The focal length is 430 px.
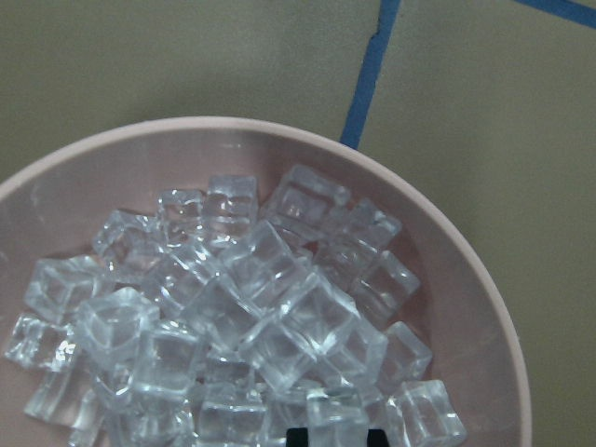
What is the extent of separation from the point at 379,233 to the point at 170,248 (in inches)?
3.40

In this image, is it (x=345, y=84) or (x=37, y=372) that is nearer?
(x=37, y=372)

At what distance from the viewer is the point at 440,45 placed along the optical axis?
22.6cm

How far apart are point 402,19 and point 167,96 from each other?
12.9 cm

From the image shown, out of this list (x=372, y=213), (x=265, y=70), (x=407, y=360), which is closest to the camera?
(x=372, y=213)

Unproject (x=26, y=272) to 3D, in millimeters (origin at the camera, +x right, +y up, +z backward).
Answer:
(-103, -19, -163)

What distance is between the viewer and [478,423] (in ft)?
0.523

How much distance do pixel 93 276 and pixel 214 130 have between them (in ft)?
0.288

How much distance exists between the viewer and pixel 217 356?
0.170m

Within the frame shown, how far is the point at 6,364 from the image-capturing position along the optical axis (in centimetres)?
16.9

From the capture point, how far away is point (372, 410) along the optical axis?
174 millimetres

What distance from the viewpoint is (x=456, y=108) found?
0.228 m

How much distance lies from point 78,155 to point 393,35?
0.169 m

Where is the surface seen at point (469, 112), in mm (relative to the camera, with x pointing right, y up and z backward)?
(91, 58, -229)

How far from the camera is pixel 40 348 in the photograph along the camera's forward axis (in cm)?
17.1

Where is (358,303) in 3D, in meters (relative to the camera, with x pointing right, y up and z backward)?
(0.024, -0.033, -0.175)

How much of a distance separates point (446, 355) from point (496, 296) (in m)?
0.051

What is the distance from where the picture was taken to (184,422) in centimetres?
17.0

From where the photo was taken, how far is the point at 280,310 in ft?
0.551

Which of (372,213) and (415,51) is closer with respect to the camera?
(372,213)

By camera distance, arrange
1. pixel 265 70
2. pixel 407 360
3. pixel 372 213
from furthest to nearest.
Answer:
pixel 265 70
pixel 407 360
pixel 372 213

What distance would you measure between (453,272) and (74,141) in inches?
7.50
